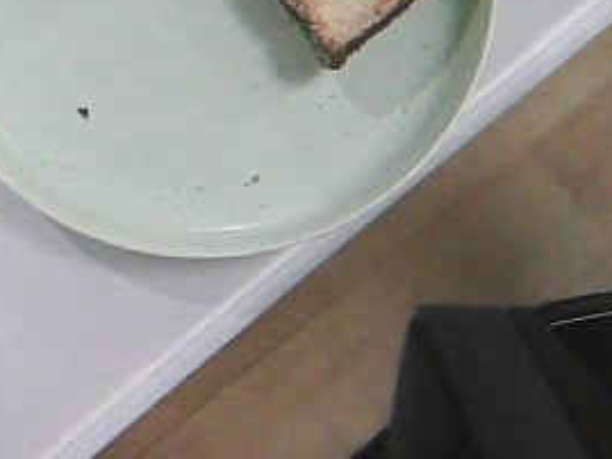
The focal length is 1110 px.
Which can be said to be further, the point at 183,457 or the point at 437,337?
the point at 183,457

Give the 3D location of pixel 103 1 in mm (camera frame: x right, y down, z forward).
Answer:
(-68, -77, 366)

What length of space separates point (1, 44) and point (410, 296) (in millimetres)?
824

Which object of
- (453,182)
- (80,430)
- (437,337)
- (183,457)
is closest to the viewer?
(437,337)

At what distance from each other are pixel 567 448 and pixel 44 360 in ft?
0.902

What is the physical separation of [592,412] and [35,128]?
284 millimetres

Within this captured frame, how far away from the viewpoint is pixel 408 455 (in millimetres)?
112

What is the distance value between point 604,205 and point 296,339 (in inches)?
13.36

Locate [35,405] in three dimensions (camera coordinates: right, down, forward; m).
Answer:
(-0.084, 0.055, 0.345)

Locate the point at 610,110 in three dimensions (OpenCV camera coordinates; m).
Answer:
(0.311, -0.125, 1.202)

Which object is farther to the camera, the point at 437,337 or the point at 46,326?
the point at 46,326

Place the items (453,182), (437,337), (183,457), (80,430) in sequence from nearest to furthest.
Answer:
(437,337) → (80,430) → (183,457) → (453,182)

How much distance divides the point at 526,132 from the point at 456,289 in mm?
181

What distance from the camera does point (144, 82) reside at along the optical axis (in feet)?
1.187

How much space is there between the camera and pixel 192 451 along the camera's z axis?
1099mm

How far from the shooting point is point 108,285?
35.3 centimetres

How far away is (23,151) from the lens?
0.354 meters

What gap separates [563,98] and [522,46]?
84.9 centimetres

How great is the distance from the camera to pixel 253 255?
0.359 m

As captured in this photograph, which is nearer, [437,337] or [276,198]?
[437,337]

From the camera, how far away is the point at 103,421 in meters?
0.348

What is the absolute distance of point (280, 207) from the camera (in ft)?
1.169

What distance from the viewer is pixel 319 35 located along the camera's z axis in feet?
1.117
